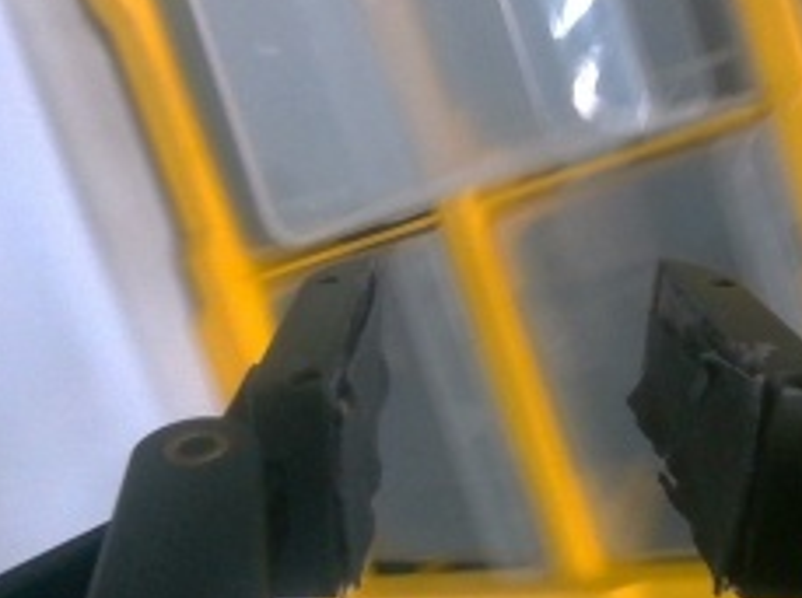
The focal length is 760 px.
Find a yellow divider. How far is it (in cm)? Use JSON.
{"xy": [523, 389], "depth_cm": 22.9}
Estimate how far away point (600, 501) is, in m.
0.233
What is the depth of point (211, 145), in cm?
26.8
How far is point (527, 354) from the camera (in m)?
0.230
